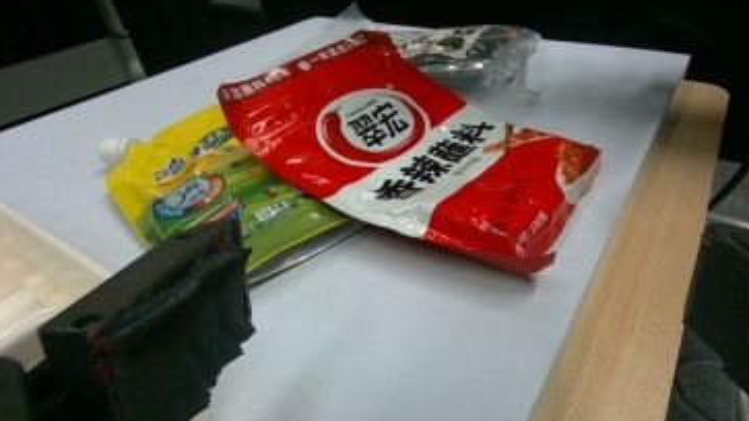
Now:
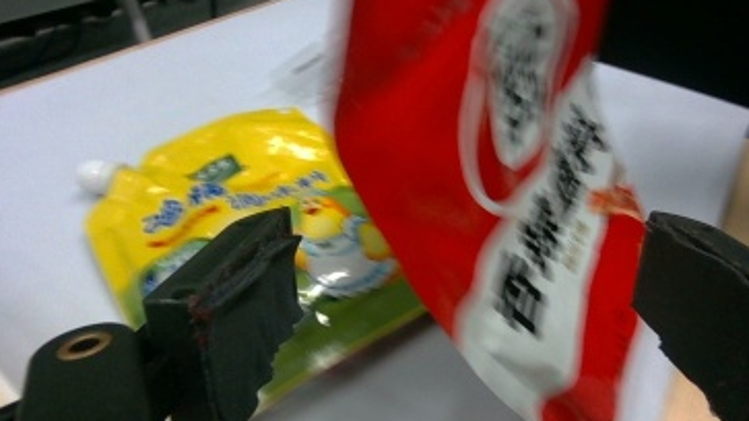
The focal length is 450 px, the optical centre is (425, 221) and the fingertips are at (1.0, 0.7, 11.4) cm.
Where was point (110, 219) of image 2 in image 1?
[126, 176]
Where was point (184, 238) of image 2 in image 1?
[186, 177]
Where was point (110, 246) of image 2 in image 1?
[127, 192]
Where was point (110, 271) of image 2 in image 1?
[127, 208]
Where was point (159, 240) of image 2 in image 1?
[167, 182]
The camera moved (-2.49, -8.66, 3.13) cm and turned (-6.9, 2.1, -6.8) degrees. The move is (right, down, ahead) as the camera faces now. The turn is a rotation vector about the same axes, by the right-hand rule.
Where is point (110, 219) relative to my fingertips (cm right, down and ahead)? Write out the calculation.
Match in image 1: (126, 176)
Lens distortion: small
Corrected for the turn = (126, 176) rotated by (6.9, -2.1, 6.8) degrees = (105, 80)
Shift in y = 80 − 219 = -139 px
Pixels from centre = 80 − 221 = -141 px
Depth = (focal length × move down − pixels from centre × move ahead) / shift = (450 × (-8.66) − (-141) × 3.13) / (-139) = (-3897 − (-441.33)) / (-139) = -3455.67 / (-139) = 24.9 cm
Right of the camera ≈ -17.6 cm
Down from the camera ≈ -0.1 cm
Offset = (right, down, depth) − fingertips = (-17.6, -0.1, 24.9) − (1.0, 0.7, 11.4) = (-18.6, -0.8, 13.5) cm
Between the fingers? no
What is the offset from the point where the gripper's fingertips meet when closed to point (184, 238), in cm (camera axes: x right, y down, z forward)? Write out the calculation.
Match in image 1: (186, 177)
Lens distortion: small
Corrected for the turn = (186, 177) rotated by (6.9, -2.1, 6.8) degrees = (169, 89)
Shift in y = 89 − 238 = -149 px
Pixels from centre = 89 − 221 = -132 px
Depth = (focal length × move down − pixels from centre × move ahead) / shift = (450 × (-8.66) − (-132) × 3.13) / (-149) = (-3897 − (-413.16)) / (-149) = -3483.84 / (-149) = 23.4 cm
Right of the camera = (x − centre x) × depth / focal length = (184 − 425) × 23.4 / 450 = -12.5 cm
Down from the camera = (y − centre y) × depth / focal length = (238 − 221) × 23.4 / 450 = 0.9 cm
Offset = (right, down, depth) − fingertips = (-12.5, 0.9, 23.4) − (1.0, 0.7, 11.4) = (-13.5, 0.2, 12.0) cm
Between the fingers? no
